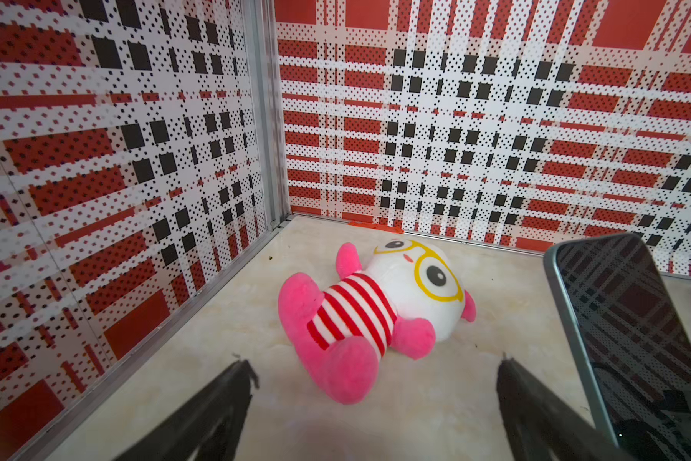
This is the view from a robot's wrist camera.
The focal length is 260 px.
If this image were rotated a full 360 degrees, on which side of the plush toy would the phone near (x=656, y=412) be, left or right? Answer: right
Along the camera's left-right direction, which way would the phone have to move to get farther from the plush toy: right or left? Answer: right
Rejecting the object shown lower in the frame, which of the phone or the plush toy would be chosen? Answer: the plush toy
A rope from the camera is just long enough to reach the plush toy. Would it reach the phone too? Answer: yes
If a point cloud filter discards everything nearer than a cutoff distance, which of the plush toy or the phone could survive while the other is cut? Answer: the plush toy
